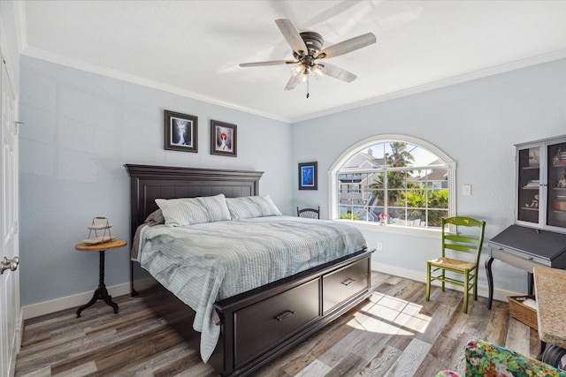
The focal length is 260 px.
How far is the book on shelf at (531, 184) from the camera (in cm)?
257.2
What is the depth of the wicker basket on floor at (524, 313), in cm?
245.5
